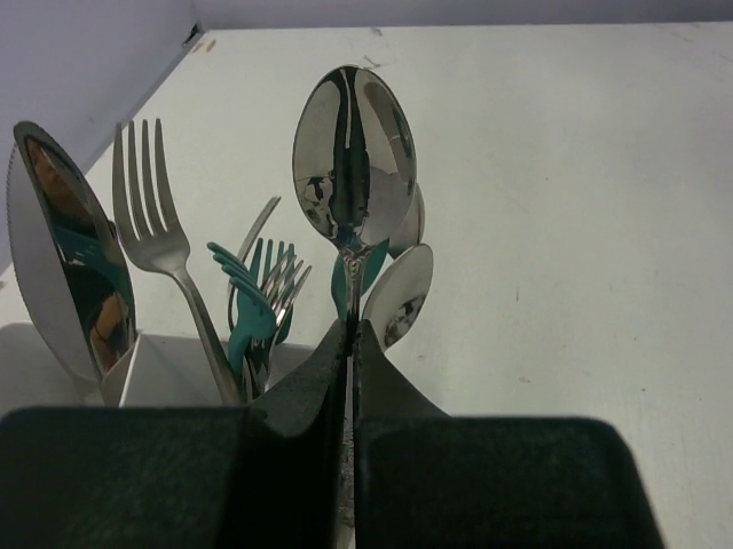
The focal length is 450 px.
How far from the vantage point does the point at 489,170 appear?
1.287ft

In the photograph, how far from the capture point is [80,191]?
0.545 ft

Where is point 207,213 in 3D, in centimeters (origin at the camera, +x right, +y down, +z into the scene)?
(-14.9, -5.8, 39.9)

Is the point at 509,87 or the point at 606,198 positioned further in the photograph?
the point at 509,87

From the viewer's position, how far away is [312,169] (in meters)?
0.120

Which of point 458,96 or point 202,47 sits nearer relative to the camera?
point 458,96

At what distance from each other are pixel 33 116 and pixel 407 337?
17.02 inches

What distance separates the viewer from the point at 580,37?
0.509 metres

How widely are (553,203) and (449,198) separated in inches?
3.31

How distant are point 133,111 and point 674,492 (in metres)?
0.609

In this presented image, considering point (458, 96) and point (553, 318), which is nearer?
point (553, 318)

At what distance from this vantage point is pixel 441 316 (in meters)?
0.310

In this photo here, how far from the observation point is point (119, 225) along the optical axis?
16.9 cm

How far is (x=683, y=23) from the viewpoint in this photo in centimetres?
50.5

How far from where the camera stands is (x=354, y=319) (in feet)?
0.461

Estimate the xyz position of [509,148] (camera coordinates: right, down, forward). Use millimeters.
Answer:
(124, -119, 407)

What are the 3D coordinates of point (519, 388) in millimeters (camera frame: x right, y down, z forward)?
(90, 68, 274)

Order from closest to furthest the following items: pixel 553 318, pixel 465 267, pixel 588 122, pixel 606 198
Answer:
1. pixel 553 318
2. pixel 465 267
3. pixel 606 198
4. pixel 588 122

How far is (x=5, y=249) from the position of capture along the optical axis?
39.9 centimetres

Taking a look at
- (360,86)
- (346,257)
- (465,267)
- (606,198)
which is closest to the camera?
(360,86)

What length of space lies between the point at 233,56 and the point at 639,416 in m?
0.587

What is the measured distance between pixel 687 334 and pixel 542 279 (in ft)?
0.311

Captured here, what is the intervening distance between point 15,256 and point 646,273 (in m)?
0.360
